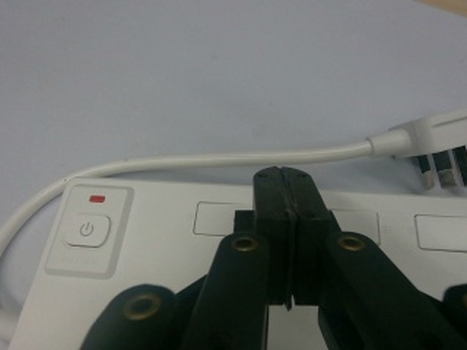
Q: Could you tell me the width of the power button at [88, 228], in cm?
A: About 1.3 centimetres.
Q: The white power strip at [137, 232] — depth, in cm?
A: About 13.0 centimetres.
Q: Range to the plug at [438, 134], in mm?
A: About 132 millimetres.
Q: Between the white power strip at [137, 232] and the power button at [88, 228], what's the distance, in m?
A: About 0.021 metres.
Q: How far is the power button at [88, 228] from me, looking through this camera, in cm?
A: About 13.0 centimetres.
